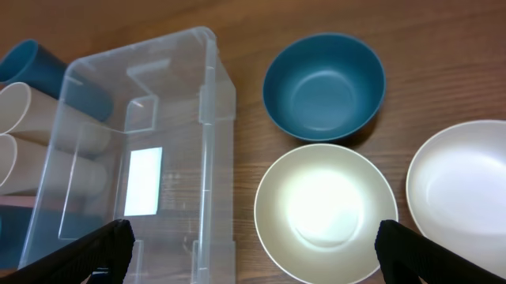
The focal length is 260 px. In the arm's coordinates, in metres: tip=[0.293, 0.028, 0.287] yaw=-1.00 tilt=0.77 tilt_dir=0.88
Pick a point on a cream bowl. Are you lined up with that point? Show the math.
Cream bowl: pixel (326, 212)
Spot straight below the gripper: (310, 224)
Gap right in the image ~ 0.022 m
Gap up in the image ~ 0.016 m
Image right, in the arm's axes = (cos(yaw), sin(yaw)) = (cos(-1.00), sin(-1.00)) = (0.540, -0.841)
Image up, in the arm's axes = (-sin(yaw), cos(yaw)) = (0.841, 0.540)
Move = gap right * image right + gap up * image up = 0.022 * (0.540, -0.841) + 0.016 * (0.841, 0.540) = (0.025, -0.010) m
Goal = tip + move = (0.293, 0.028) + (0.025, -0.010) = (0.318, 0.018) m
Distance to move = sqrt(0.025**2 + (-0.010)**2) = 0.027 m
Lined up (within 0.02 m)? 0.027 >= 0.02, so no
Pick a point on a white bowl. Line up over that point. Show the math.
White bowl: pixel (463, 193)
Spot straight below the gripper: (310, 224)
Gap right in the image ~ 0.192 m
Gap up in the image ~ 0.037 m
Image right, in the arm's axes = (cos(yaw), sin(yaw)) = (cos(-1.00), sin(-1.00)) = (0.540, -0.841)
Image up, in the arm's axes = (-sin(yaw), cos(yaw)) = (0.841, 0.540)
Move = gap right * image right + gap up * image up = 0.192 * (0.540, -0.841) + 0.037 * (0.841, 0.540) = (0.135, -0.141) m
Goal = tip + move = (0.293, 0.028) + (0.135, -0.141) = (0.428, -0.113) m
Distance to move = sqrt(0.135**2 + (-0.141)**2) = 0.195 m
Already lined up (within 0.02 m)? 0.195 >= 0.02, so no
